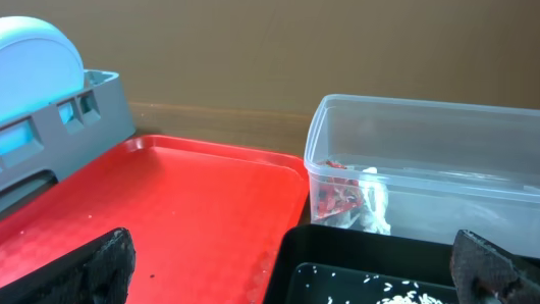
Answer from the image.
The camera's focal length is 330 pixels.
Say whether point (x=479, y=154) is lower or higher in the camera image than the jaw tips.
higher
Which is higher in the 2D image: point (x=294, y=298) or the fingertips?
the fingertips
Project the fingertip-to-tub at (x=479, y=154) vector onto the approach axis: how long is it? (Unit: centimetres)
30.0
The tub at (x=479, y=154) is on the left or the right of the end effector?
right
